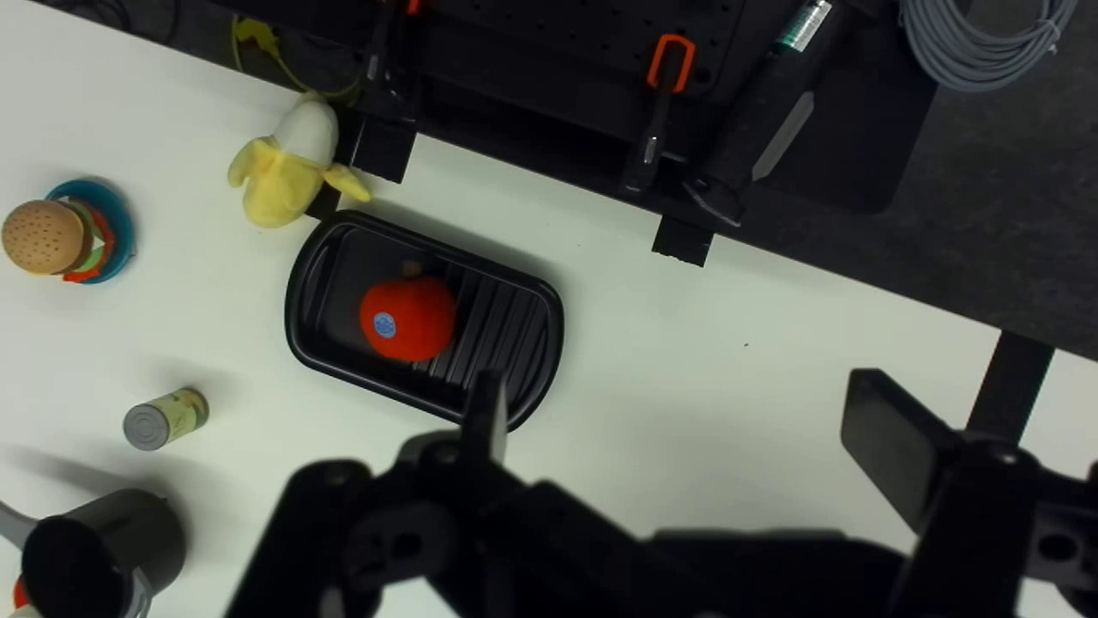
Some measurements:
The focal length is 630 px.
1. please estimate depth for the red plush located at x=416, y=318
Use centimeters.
52.3
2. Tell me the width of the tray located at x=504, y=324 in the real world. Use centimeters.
15.2
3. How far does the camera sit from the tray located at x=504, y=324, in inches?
23.0
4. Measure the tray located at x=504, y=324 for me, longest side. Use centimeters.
25.8
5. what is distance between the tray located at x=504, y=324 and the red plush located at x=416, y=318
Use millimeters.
92
